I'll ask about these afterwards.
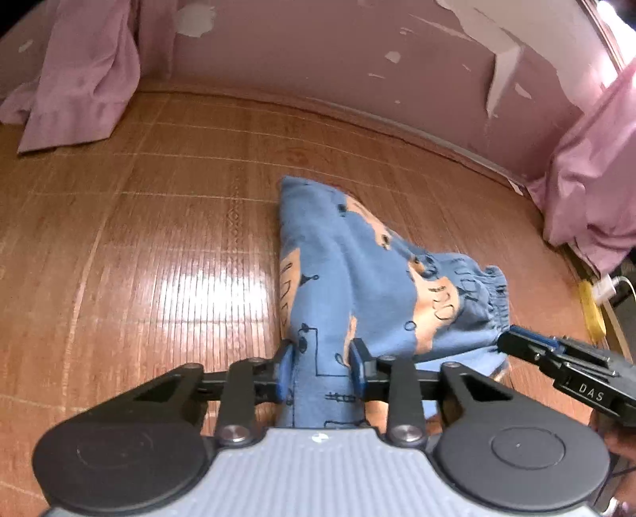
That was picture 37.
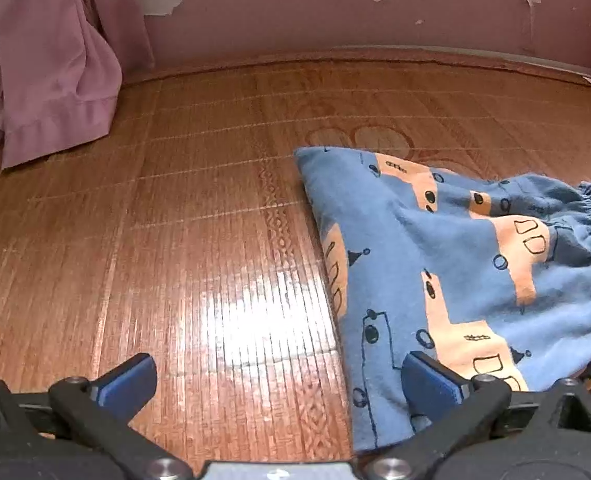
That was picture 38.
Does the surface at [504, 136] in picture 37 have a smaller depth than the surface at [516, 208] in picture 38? No.
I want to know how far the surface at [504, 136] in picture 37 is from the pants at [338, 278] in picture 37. 70.6 centimeters.
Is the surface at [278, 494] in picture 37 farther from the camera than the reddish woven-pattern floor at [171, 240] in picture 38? No.
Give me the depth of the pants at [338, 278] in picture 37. 15.1 centimeters.
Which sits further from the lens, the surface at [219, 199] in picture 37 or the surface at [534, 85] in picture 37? The surface at [534, 85] in picture 37.
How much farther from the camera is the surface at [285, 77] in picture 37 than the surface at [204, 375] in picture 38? 24.2 centimeters.
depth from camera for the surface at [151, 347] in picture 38 18.4 centimeters.
